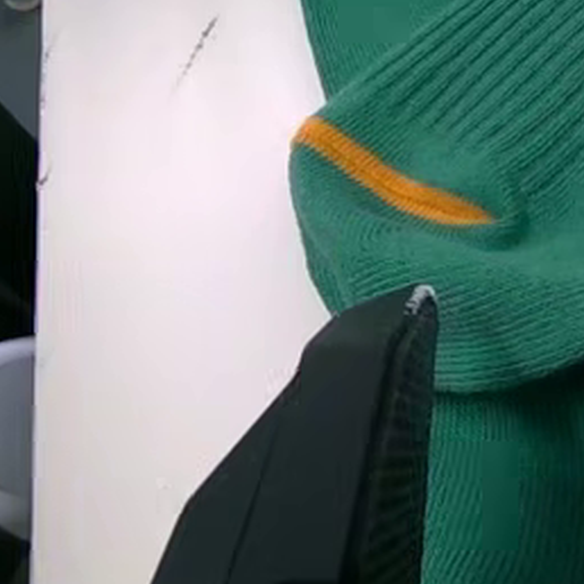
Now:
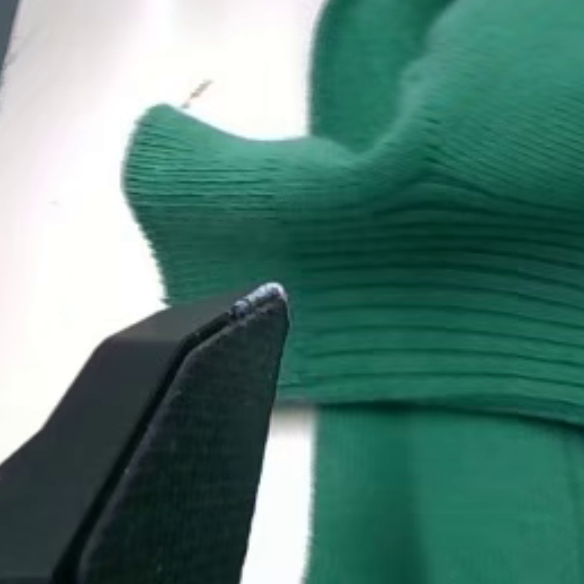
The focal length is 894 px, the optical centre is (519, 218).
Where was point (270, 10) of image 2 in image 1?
out of view
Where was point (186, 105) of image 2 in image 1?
[201, 45]
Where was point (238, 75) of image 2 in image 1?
[238, 4]
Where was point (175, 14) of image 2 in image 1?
out of view
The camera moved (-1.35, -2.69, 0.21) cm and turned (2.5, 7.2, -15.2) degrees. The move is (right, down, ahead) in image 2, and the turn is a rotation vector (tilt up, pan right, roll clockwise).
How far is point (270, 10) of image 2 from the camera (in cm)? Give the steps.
Match in image 1: out of view, so can't triangulate
Depth ≈ 20.1 cm
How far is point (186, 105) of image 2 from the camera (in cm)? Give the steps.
Match in image 1: (201, 45)
Lens distortion: small
Corrected for the turn = (201, 45) rotated by (-2.5, -7.2, 15.2) degrees = (128, -18)
Parallax in y = -18 - 105 = -123 px
Pixels from centre = -18 - 218 = -236 px
Depth = (focal length · move down - pixels from centre · move ahead) / parallax = (894 · (-2.69) - (-236) · 0.21) / (-123) = (-2404.86 - (-49.56)) / (-123) = -2355.3 / (-123) = 19.1 cm
